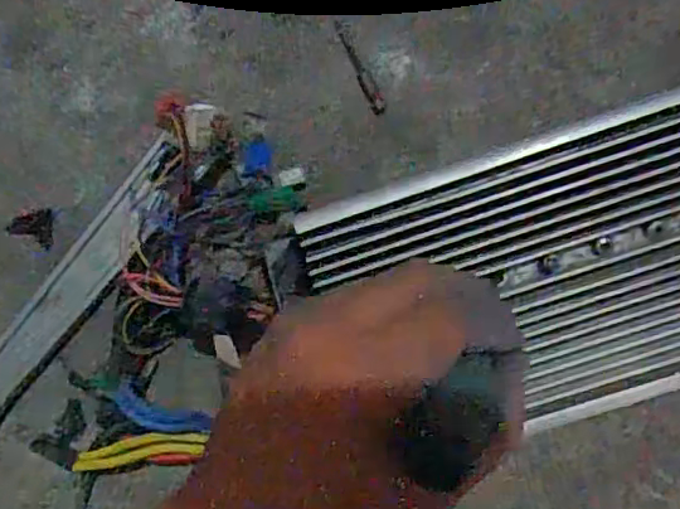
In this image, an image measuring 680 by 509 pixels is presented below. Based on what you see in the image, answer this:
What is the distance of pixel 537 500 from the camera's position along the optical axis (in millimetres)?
419

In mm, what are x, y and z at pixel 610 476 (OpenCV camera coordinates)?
(161, 133, 419)

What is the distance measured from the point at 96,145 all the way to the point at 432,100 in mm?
208

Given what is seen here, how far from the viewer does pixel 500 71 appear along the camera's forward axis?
0.407 meters

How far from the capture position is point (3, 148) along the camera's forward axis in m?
0.442

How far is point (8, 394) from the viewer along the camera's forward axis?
0.440 meters

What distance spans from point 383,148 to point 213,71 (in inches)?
4.50

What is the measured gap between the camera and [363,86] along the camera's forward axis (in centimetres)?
41.8

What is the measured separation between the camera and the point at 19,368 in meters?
0.440

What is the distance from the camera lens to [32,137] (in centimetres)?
44.0

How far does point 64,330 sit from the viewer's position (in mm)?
438

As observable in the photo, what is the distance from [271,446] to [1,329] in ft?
0.620

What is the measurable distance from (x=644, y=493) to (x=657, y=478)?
0.012 meters

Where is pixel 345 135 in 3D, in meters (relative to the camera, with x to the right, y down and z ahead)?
(0.003, -0.071, 0.420)

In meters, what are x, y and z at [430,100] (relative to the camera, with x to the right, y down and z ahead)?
(0.054, -0.092, 0.418)

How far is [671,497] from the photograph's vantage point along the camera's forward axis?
41.7cm

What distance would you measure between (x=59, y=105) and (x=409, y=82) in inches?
8.54

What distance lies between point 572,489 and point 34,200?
0.373 metres
